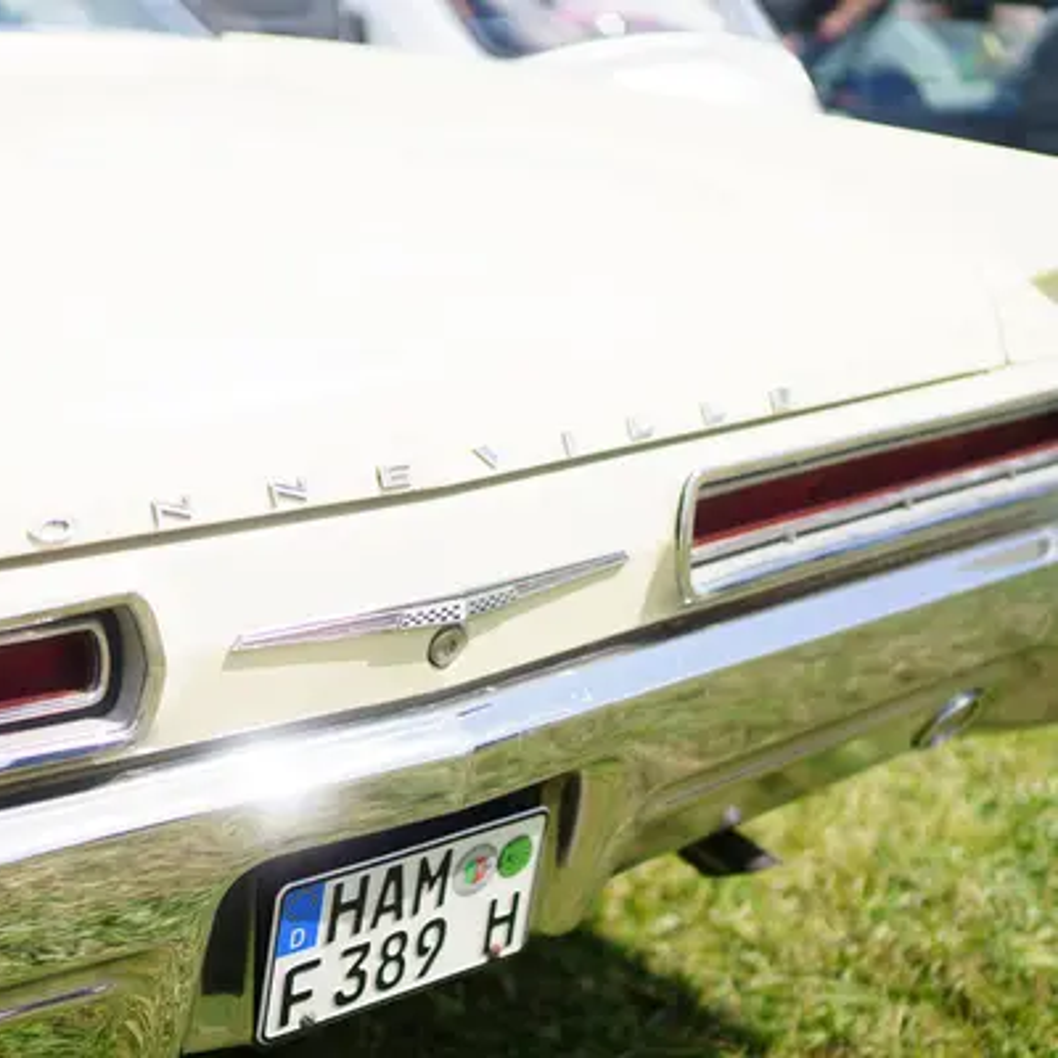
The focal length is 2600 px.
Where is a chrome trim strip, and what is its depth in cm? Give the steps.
Location: (435, 609)
Endpoints: (234, 651), (625, 562)
Size in pixels = sqrt((625 - 234)^2 + (651 - 562)^2) = 401 px
True size ≈ 35.0 cm
Distance from the camera = focal length * true size / size in pixels = 2600 * 35.0 / 401 = 226.9 cm
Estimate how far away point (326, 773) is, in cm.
224.4
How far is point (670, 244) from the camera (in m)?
2.515
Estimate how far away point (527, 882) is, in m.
2.470
